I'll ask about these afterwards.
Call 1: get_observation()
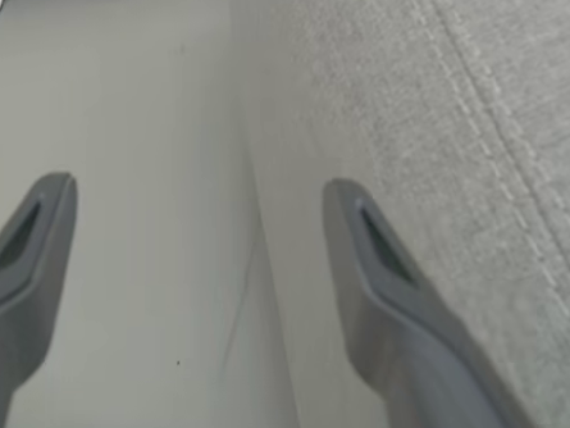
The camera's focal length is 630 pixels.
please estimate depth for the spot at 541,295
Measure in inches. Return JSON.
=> {"value_in": 5.3}
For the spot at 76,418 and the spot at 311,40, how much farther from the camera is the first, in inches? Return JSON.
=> {"value_in": 8.2}
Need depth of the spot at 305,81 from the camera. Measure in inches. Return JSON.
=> {"value_in": 9.1}
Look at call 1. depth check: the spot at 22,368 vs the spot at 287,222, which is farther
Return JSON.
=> {"value": "spot at 287,222"}
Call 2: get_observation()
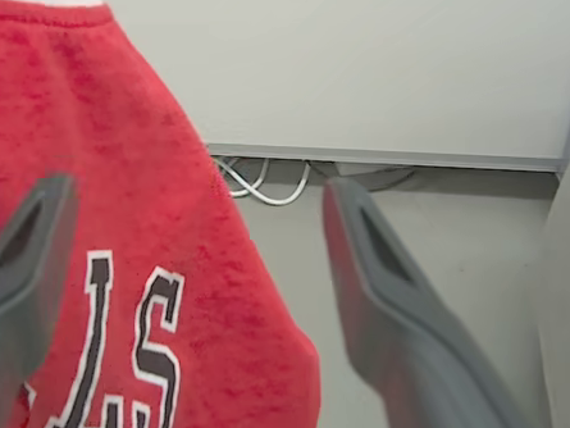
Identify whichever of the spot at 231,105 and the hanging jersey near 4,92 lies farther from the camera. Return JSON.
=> {"value": "spot at 231,105"}
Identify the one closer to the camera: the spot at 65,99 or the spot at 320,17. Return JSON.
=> {"value": "spot at 65,99"}
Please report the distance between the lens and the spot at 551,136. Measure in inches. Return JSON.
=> {"value_in": 31.9}
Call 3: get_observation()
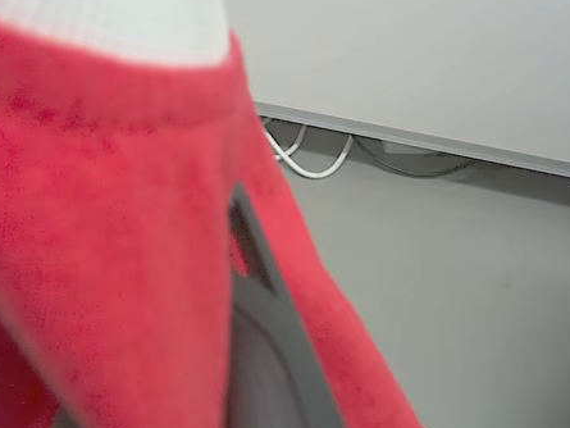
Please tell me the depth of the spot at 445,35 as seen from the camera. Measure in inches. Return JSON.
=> {"value_in": 26.1}
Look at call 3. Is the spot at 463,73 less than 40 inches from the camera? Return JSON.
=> {"value": true}
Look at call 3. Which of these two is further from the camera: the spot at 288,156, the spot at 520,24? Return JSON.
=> {"value": "spot at 288,156"}
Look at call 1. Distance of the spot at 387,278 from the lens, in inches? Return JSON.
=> {"value_in": 3.3}
